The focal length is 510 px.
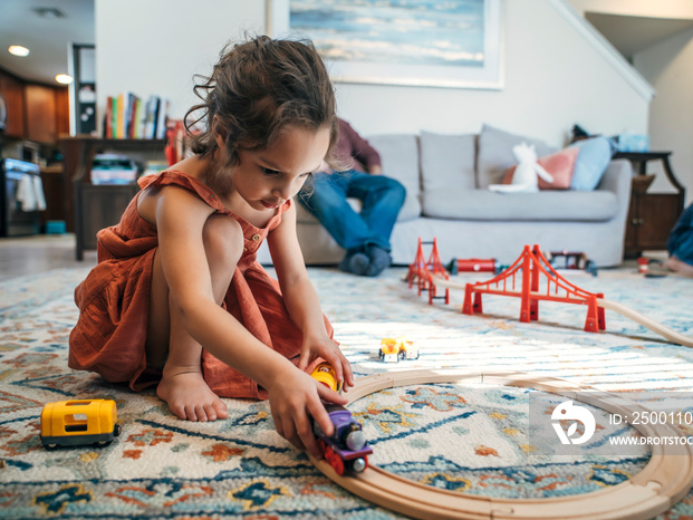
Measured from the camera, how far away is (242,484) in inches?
20.2

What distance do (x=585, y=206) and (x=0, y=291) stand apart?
8.85 feet

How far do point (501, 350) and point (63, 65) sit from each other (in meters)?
6.95

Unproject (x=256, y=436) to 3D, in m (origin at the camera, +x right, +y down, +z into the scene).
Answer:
(-0.11, 0.22, 0.63)

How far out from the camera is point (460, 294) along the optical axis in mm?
1869

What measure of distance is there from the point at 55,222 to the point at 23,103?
161cm

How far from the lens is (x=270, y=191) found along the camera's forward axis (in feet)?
2.15

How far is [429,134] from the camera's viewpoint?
322 centimetres

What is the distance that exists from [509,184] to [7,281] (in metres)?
2.53

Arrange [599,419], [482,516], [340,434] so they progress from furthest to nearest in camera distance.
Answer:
1. [599,419]
2. [340,434]
3. [482,516]

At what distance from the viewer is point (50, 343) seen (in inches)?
43.9

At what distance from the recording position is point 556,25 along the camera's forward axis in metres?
3.51

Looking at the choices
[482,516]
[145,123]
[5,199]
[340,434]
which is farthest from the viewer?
[5,199]

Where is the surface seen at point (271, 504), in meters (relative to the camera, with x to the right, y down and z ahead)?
(-0.07, 0.23, 0.48)

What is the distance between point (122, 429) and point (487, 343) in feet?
2.51

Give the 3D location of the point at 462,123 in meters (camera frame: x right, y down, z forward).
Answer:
(0.79, -0.93, 3.47)

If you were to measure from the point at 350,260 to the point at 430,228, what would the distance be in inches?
22.2

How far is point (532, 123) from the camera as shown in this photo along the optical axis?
11.6 feet

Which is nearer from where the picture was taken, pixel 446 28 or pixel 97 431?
pixel 97 431

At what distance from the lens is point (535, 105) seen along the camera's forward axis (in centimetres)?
352

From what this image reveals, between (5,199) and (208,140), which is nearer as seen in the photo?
(208,140)

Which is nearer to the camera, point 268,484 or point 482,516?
point 482,516

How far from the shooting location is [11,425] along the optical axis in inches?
26.1
